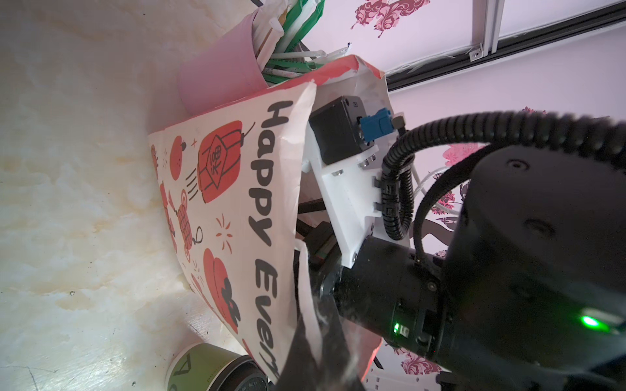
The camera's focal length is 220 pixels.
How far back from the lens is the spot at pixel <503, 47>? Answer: From where the picture was taken, the spot at pixel <503, 47> is about 616 mm away.
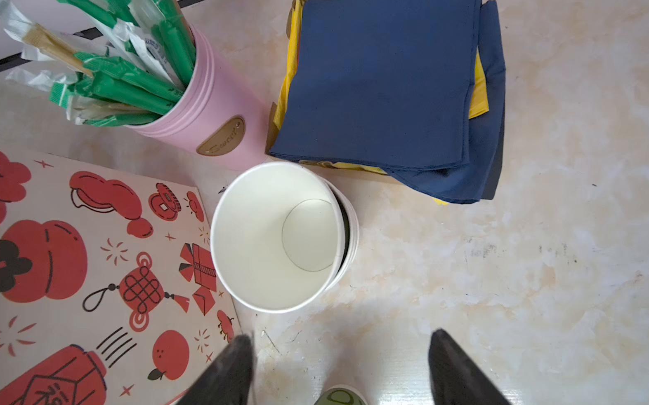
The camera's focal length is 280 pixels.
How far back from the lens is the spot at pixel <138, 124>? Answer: From where the picture was taken, the spot at pixel <138, 124> is about 230 mm away.
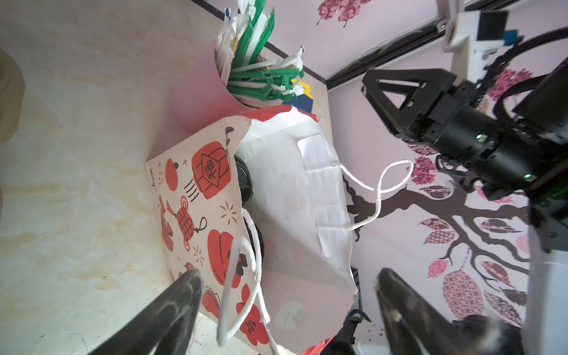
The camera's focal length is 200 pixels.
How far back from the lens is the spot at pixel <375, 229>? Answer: From where the picture was taken, the spot at pixel <375, 229> is about 750 mm away.
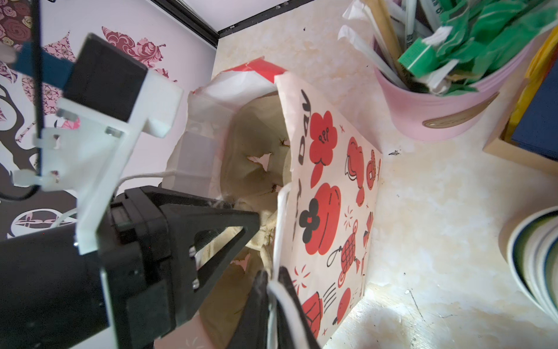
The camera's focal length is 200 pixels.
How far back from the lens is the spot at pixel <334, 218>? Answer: From where the picture was taken, the spot at pixel <334, 218> is about 169 mm away.
